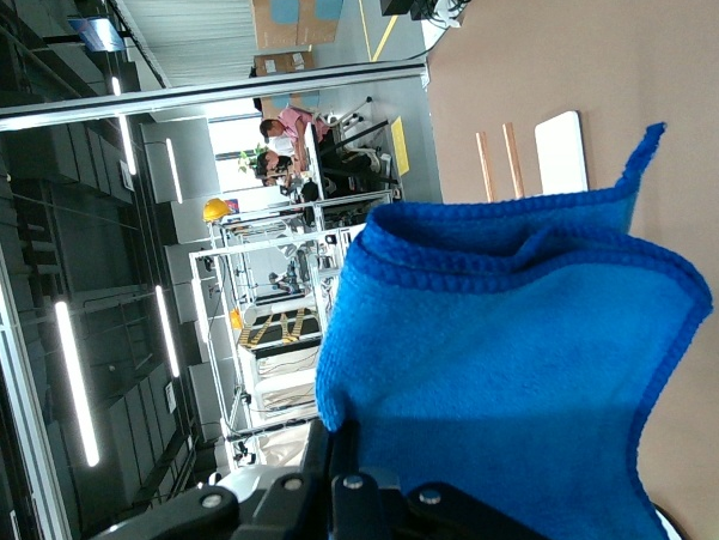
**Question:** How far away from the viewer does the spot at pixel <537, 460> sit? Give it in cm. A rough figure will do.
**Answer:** The camera is 16 cm from the spot at pixel <537, 460>.

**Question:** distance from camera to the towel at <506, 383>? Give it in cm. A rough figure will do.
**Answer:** 15 cm, roughly.

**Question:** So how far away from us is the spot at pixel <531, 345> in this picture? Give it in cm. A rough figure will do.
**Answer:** Estimated at 15 cm.

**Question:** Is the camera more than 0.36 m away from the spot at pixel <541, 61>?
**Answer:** Yep.

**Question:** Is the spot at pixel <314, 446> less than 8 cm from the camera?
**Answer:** Nope.

